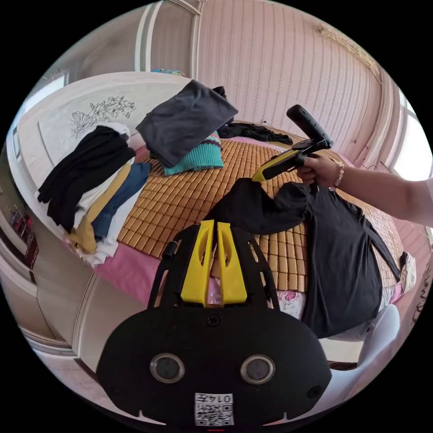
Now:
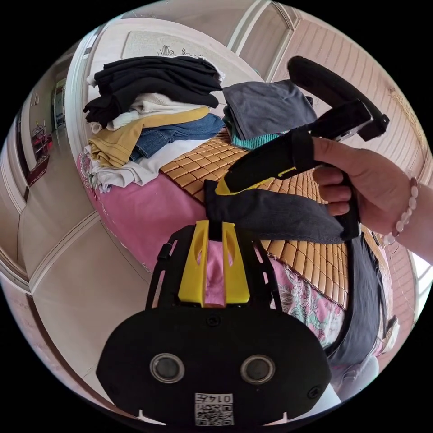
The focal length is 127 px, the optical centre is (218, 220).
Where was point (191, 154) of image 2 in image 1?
[133, 211]
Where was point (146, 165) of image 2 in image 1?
[107, 242]
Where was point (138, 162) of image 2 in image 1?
[102, 242]
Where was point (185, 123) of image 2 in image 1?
[117, 192]
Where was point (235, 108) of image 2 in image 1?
[152, 143]
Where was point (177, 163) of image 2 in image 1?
[125, 227]
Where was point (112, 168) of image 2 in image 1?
[91, 253]
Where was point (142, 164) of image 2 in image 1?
[105, 243]
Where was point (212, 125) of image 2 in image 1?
[140, 172]
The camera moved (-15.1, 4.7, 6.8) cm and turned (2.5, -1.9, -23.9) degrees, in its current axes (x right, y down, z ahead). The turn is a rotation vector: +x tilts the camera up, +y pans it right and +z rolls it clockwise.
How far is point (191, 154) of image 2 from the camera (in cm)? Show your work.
In image 1: (133, 211)
Lens distortion: too large to triangulate
Estimated depth ≈ 28.0 cm
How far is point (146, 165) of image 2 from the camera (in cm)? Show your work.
In image 1: (107, 242)
Lens distortion: too large to triangulate
Estimated depth ≈ 19.1 cm
